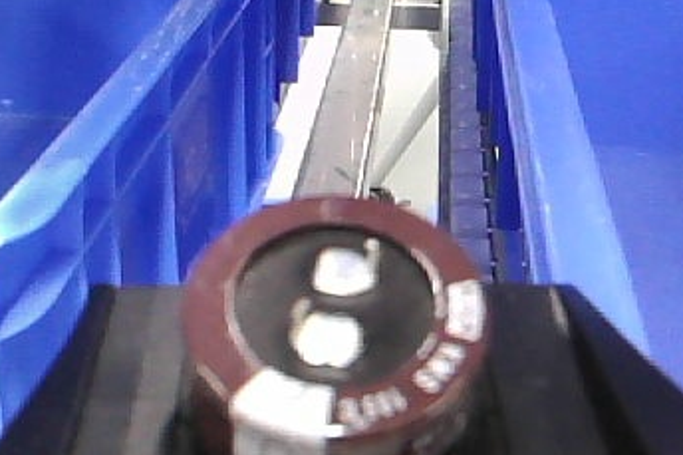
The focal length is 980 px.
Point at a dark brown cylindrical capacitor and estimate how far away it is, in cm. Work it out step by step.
Location: (334, 310)
Endpoints: (191, 397), (473, 397)
Size in the image = 473 - 191 = 282 px
Physical size ≈ 2.5 cm
Depth = focal length * physical size / size in the image = 980 * 2.5 / 282 = 8.7 cm
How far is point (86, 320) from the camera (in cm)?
10.2
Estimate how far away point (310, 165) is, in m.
0.570
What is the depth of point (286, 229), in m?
0.100
